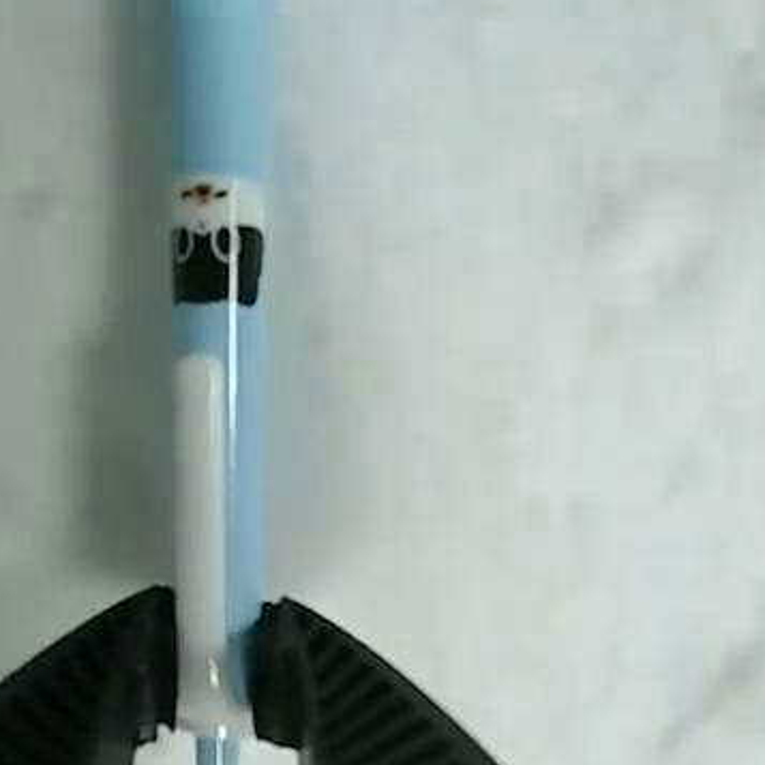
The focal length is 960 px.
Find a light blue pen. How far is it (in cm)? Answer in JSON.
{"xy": [223, 20], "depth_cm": 11.4}
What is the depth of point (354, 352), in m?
0.137
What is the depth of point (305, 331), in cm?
13.6
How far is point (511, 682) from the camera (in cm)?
14.9
